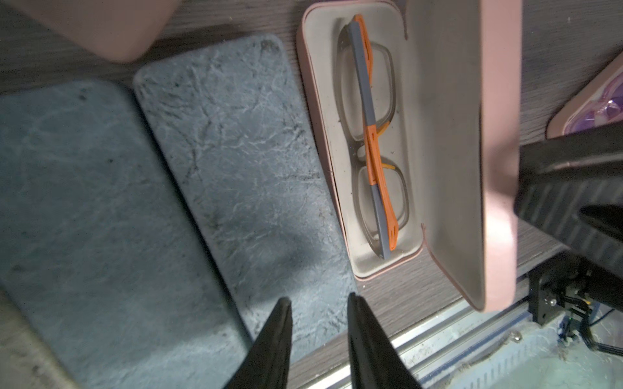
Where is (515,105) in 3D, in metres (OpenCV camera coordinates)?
(0.070, -0.027, 0.077)

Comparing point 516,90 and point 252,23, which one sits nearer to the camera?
point 516,90

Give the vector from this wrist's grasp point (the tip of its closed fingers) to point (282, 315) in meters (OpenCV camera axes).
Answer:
(-0.012, -0.006, -0.015)

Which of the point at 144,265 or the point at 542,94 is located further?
the point at 542,94

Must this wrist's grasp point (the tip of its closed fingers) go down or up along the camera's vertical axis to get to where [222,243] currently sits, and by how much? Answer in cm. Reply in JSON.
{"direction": "up", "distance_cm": 2.7}

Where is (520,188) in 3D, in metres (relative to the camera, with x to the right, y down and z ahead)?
(0.071, 0.000, 0.076)

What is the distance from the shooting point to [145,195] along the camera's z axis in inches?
3.42

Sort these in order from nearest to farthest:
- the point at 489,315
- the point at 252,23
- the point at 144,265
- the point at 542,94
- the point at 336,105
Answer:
the point at 144,265 < the point at 252,23 < the point at 336,105 < the point at 542,94 < the point at 489,315

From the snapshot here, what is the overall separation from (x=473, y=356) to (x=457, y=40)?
29.3cm

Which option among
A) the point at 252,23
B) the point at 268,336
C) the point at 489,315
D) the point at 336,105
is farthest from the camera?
the point at 489,315

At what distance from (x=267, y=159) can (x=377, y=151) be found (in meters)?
0.070

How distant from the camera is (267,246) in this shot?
106mm

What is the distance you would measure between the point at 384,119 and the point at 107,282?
6.67 inches

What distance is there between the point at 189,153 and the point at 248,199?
3.0 centimetres

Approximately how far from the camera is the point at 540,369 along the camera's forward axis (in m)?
0.282

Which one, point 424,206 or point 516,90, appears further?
point 424,206

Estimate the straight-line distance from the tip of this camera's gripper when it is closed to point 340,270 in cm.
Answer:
3.1

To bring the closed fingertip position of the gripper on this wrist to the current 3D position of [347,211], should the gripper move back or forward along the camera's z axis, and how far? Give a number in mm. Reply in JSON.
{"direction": "forward", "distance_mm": 62}

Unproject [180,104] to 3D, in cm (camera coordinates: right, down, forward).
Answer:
(-5.4, -3.1, 8.7)

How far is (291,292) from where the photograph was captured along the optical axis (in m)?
0.114

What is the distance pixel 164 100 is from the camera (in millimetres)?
86

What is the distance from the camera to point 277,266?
0.360ft

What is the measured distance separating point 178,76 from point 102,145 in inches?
1.44

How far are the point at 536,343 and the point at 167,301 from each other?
40.2cm

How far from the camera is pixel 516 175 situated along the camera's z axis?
80 mm

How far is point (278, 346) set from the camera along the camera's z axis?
7.0 cm

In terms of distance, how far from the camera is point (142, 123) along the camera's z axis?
3.41 inches
